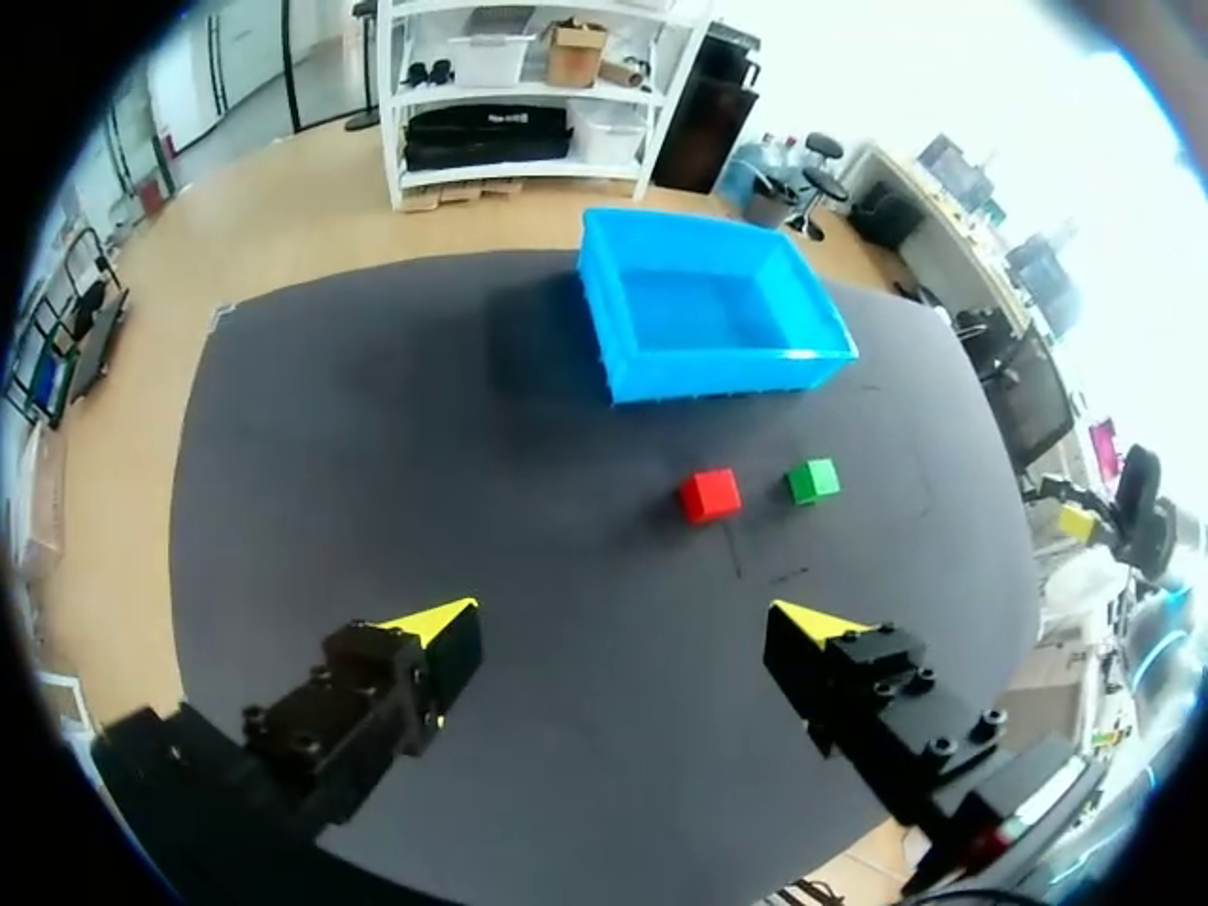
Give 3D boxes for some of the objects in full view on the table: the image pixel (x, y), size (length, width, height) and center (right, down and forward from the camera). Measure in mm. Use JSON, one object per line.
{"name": "red cube", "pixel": [708, 495], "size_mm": [33, 32, 28], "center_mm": [75, 33, 279]}
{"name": "green cube", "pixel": [812, 482], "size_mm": [34, 32, 28], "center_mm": [176, 26, 303]}

